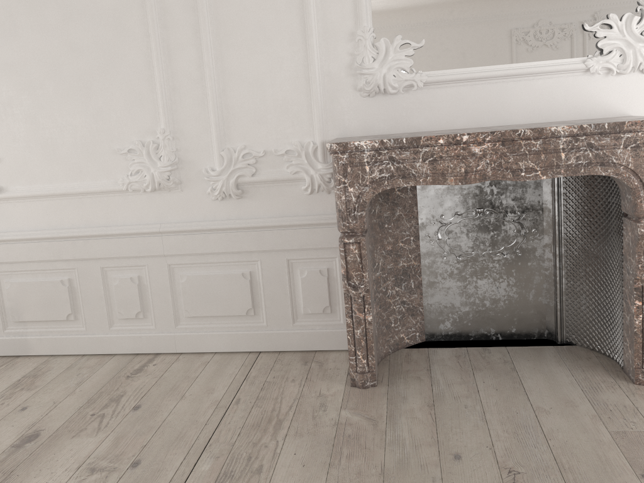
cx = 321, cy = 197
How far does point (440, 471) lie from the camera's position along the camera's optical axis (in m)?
2.12

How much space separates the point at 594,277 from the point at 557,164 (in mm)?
813

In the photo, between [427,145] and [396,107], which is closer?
[427,145]

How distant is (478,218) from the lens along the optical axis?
10.3 ft

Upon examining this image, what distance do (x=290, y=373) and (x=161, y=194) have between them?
4.18 feet

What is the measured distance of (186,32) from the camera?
10.2 feet

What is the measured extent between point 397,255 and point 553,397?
3.44 feet

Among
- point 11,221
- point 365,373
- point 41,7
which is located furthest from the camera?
point 11,221

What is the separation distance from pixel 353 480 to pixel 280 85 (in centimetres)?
199

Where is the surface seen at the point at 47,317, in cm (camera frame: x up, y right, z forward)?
(-76, -173, 350)

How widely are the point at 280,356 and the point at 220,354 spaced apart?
383mm

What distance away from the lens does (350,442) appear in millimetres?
2349

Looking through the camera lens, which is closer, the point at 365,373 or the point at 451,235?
the point at 365,373

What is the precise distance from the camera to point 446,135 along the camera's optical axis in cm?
253

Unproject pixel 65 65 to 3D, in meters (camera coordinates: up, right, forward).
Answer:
(0.77, -1.50, 3.24)

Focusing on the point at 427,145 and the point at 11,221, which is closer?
the point at 427,145

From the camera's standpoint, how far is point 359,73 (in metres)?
2.97

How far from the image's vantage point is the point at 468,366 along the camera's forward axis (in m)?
2.93

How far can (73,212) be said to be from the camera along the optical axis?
133 inches

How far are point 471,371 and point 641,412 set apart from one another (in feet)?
2.52

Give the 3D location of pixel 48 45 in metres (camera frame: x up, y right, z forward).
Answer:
(0.88, -1.59, 3.24)

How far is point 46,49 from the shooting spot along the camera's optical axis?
324cm

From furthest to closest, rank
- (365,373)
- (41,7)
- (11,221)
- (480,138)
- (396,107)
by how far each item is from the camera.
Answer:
1. (11,221)
2. (41,7)
3. (396,107)
4. (365,373)
5. (480,138)
